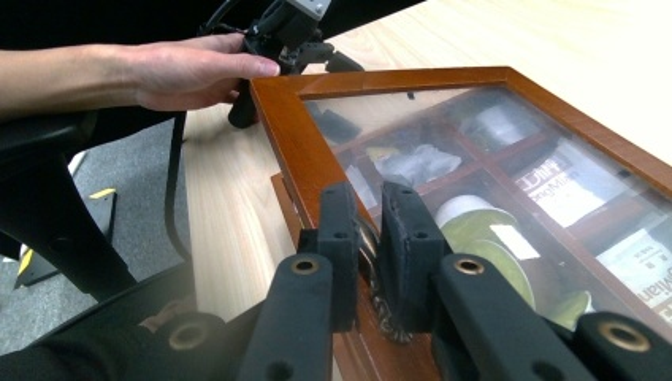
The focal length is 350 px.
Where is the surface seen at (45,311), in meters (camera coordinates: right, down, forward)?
(-0.984, 0.413, 1.159)

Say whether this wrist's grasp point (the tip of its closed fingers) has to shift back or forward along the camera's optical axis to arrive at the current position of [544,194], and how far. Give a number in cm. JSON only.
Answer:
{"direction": "forward", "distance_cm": 8.4}

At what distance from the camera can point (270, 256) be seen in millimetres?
277

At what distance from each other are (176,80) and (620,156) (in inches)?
12.79

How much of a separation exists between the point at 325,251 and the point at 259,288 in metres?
0.200

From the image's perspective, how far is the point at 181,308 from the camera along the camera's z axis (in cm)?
37.5

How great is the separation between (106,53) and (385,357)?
323 millimetres

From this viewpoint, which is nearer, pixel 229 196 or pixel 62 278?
pixel 229 196

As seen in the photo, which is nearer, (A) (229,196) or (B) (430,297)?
(B) (430,297)

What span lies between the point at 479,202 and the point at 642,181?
10.5cm

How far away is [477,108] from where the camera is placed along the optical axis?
253mm

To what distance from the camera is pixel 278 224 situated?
295mm

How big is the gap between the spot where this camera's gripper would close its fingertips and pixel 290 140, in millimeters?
89

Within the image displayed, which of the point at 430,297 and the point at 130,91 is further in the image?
the point at 130,91

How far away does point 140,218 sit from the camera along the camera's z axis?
4.397 feet

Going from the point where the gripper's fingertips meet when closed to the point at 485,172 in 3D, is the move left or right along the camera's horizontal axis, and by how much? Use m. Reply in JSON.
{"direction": "right", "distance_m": 0.082}

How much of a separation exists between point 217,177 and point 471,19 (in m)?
0.359

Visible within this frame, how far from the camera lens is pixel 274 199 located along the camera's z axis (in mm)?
314

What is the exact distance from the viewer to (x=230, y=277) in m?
0.273

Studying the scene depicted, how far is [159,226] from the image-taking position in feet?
4.227

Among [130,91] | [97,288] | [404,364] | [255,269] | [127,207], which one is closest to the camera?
[404,364]

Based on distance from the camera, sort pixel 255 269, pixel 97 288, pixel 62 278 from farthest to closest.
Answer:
1. pixel 62 278
2. pixel 97 288
3. pixel 255 269

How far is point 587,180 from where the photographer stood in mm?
206

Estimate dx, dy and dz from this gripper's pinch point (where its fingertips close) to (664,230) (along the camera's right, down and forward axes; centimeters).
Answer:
(16.3, 1.5, 6.7)

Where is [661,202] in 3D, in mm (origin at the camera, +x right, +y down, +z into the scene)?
(184, 7, 193)

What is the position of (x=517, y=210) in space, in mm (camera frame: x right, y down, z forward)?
(100, 11, 188)

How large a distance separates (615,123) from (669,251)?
0.496 feet
